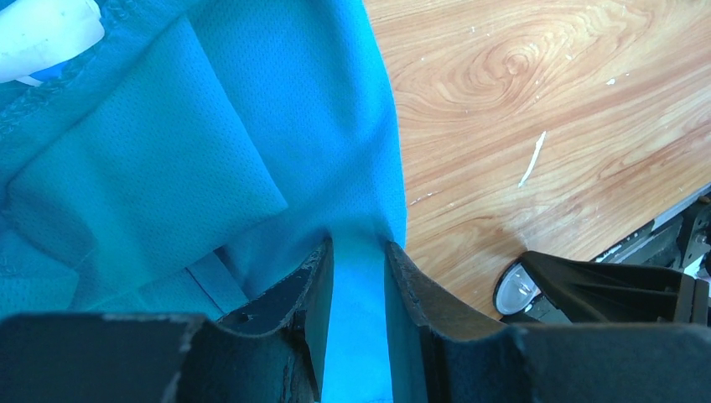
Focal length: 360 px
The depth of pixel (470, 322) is 2.8 inches.
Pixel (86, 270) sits 4.2 inches from the camera.
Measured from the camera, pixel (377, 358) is 7.5 inches away.
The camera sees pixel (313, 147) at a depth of 5.3 inches.
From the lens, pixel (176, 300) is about 4.9 inches away.
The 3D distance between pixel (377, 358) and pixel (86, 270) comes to 5.5 inches.
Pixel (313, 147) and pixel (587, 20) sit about 6.5 inches from each other.
